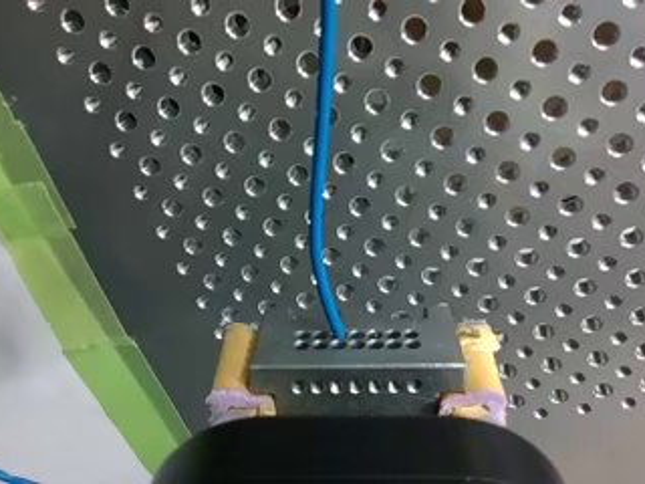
1. The surface at column 609, row 331 — depth (m)? Return JSON.
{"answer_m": 0.258}
2. What's the camera depth reading for the grey metal connector located at column 353, row 361 (m)? Return JSON.
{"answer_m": 0.101}
3. What is the distance between the camera and the surface at column 184, row 243 (m)? Return JSON.
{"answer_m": 0.274}
4. How far are the surface at column 325, row 345 and the grey metal connector located at column 353, row 361 from each other (m)? Return JSON.
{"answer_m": 0.007}
5. So which is further, the surface at column 113, row 206 or the surface at column 325, row 345? Return JSON.
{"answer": "surface at column 113, row 206"}
